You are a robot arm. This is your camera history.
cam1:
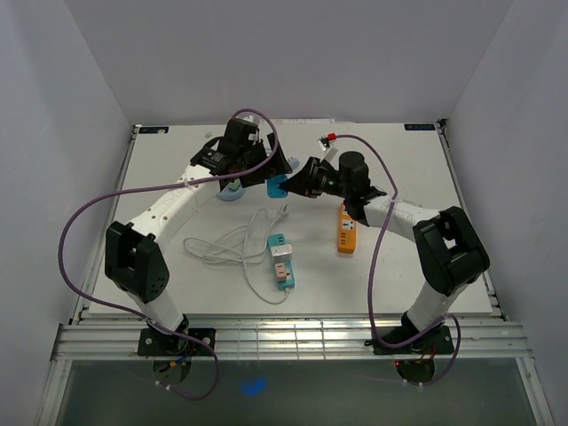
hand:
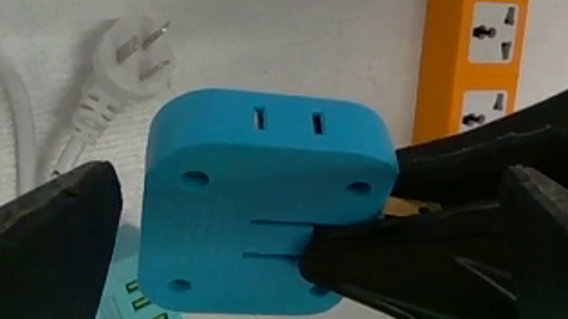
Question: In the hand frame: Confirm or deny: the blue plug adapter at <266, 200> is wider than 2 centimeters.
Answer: yes

